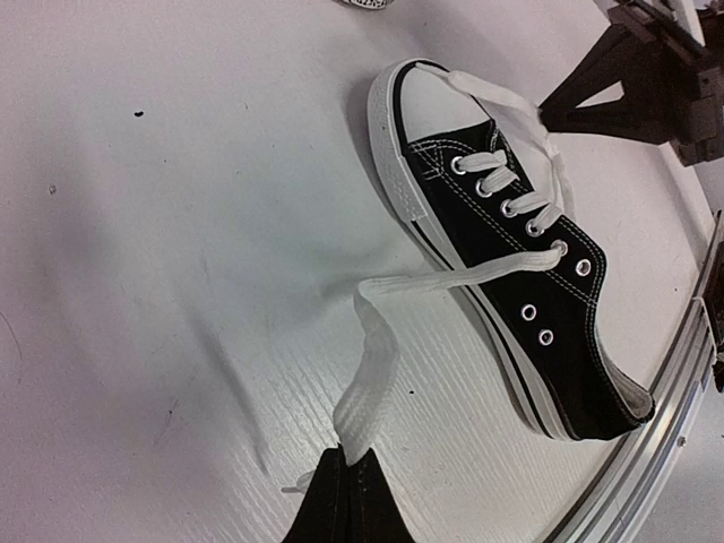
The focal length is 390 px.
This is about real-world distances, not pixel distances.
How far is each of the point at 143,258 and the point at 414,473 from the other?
0.169m

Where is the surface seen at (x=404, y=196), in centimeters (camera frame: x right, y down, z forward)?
(2.7, -3.5, 19.3)

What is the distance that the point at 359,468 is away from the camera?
8.1cm

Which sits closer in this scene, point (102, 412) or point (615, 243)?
point (102, 412)

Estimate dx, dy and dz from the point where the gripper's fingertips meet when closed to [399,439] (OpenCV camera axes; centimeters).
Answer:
(2.4, 3.6, 8.6)

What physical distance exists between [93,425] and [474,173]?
21.5 centimetres

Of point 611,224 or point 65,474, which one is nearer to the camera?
point 65,474

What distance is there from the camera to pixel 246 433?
15.5 centimetres

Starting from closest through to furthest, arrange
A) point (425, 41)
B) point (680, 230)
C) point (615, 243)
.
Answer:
point (425, 41) < point (615, 243) < point (680, 230)

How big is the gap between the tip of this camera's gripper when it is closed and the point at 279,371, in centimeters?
8.1

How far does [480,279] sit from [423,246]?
0.130 feet

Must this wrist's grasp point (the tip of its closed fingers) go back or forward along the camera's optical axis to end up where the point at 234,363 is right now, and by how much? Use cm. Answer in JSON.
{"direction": "forward", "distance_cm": 6.7}

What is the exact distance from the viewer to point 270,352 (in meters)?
0.168

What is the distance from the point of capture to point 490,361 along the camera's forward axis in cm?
20.9

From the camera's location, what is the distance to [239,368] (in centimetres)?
16.1

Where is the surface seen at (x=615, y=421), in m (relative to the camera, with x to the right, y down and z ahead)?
(0.145, 0.086, 0.166)

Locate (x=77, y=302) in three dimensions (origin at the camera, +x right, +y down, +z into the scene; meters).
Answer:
(-0.121, 0.017, 0.140)

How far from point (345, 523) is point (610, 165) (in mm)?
391

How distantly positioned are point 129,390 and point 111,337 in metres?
0.024

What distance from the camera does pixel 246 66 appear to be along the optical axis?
19.5 centimetres

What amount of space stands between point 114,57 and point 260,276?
0.153 metres

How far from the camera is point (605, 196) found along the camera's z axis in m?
0.299

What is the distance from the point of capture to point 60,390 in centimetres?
12.8

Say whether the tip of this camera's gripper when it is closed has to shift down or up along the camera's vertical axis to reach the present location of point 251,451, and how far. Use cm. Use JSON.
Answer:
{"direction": "down", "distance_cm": 3.1}

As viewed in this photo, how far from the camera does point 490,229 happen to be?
0.184 m

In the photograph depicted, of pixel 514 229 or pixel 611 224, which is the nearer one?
pixel 514 229

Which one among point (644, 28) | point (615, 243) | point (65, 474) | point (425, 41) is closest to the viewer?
point (65, 474)
